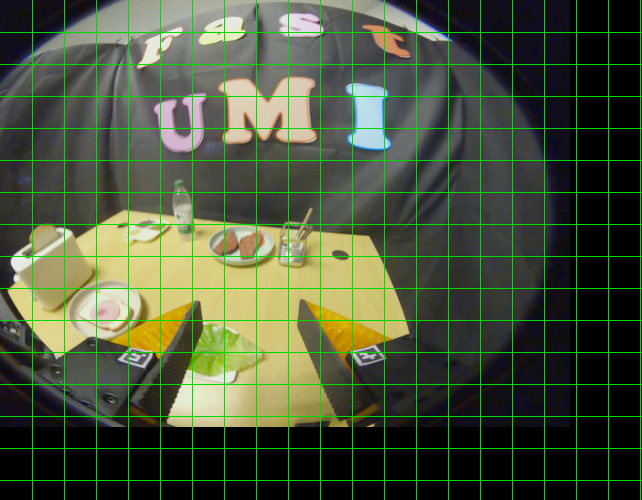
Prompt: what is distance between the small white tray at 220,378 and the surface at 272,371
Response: 3.7 inches.

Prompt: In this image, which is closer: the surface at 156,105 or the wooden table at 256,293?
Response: The wooden table at 256,293.

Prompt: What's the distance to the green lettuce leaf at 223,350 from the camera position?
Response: 10.8 inches.

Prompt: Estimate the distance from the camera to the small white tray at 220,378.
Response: 8.6 inches.

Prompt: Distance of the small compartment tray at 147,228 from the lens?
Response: 27.1 inches.

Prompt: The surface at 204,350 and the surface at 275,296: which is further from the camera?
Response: The surface at 275,296.

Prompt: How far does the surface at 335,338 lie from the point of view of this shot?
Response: 3.6 inches.

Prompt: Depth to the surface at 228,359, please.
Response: 10.2 inches.

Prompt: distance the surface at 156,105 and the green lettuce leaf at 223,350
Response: 41.4 inches.

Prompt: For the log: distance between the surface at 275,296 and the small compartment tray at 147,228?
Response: 23.4 inches.

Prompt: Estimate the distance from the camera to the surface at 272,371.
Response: 10.2 inches.

